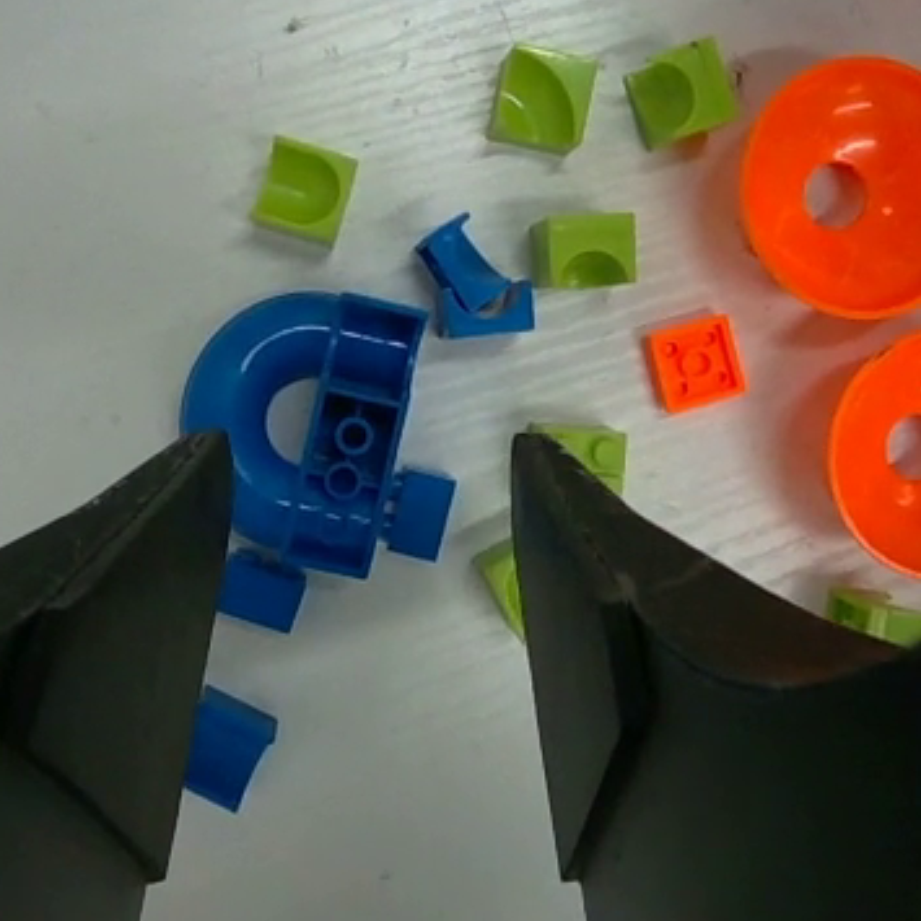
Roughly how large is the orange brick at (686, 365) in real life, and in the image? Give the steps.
True size ≈ 1.7 cm
Edge pixels: (652, 375), (734, 352)
Size in pixels = √((734 − 652)² + (375 − 352)²) = 85 px
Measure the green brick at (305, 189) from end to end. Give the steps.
True size ≈ 1.7 cm
Edge pixels: (292, 235), (318, 148)
Size in pixels = √((318 − 292)² + (235 − 148)²) = 91 px
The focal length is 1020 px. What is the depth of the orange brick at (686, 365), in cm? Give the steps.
Depth = focal length × true size ÷ size in pixels = 1020 × 1.7 ÷ 85 = 20.4 cm
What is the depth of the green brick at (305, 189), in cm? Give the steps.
Depth = focal length × true size ÷ size in pixels = 1020 × 1.7 ÷ 91 = 19.1 cm
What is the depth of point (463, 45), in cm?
19.6
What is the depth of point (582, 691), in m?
0.095
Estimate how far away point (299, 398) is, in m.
0.192
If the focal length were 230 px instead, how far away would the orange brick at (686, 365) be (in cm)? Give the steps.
Depth = focal length × true size ÷ size in pixels = 230 × 1.7 ÷ 85 = 4.6 cm
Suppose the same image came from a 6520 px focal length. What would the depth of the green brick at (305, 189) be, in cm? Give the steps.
Depth = focal length × true size ÷ size in pixels = 6520 × 1.7 ÷ 91 = 121.8 cm
